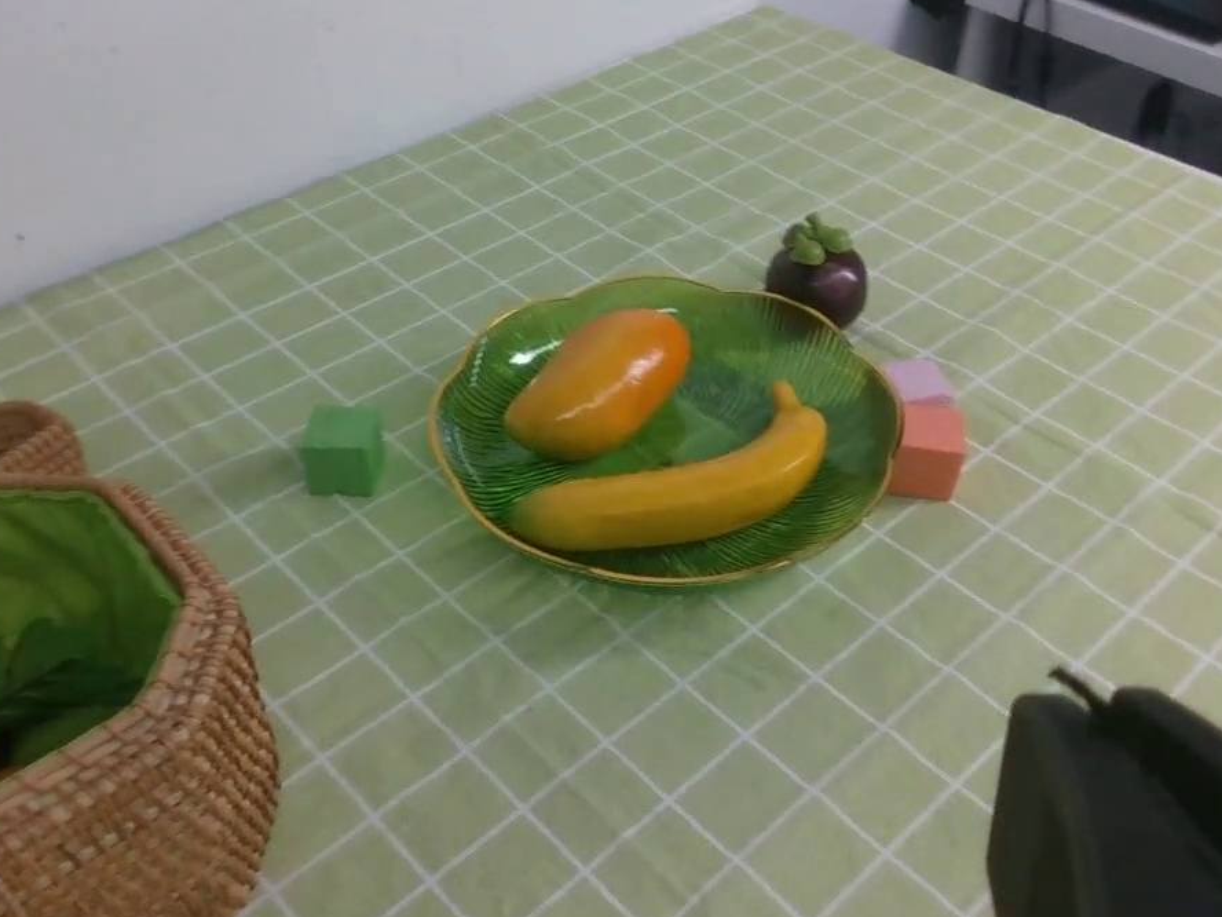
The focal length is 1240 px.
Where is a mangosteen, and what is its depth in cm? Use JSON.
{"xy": [813, 277], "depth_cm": 73.1}
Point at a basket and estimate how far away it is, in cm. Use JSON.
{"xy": [105, 848], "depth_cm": 41.6}
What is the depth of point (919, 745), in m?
0.57
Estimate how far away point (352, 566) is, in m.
0.64
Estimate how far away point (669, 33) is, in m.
1.10
